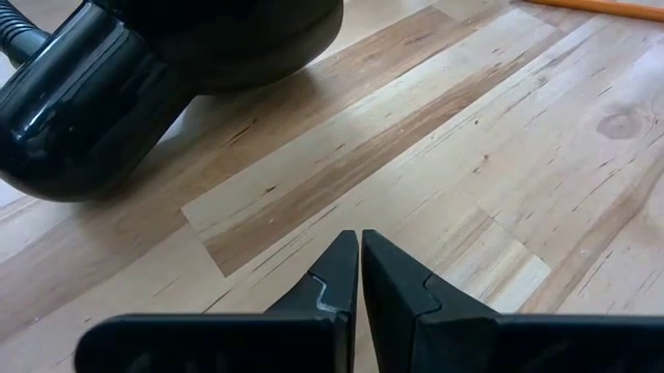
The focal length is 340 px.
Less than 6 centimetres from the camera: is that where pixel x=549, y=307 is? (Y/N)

N.

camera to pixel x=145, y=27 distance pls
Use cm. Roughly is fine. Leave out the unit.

14

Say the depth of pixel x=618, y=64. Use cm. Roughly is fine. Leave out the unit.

22

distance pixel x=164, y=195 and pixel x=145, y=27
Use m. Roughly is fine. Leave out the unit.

0.08

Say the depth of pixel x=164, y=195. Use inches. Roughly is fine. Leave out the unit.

7

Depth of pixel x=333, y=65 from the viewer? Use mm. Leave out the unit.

219

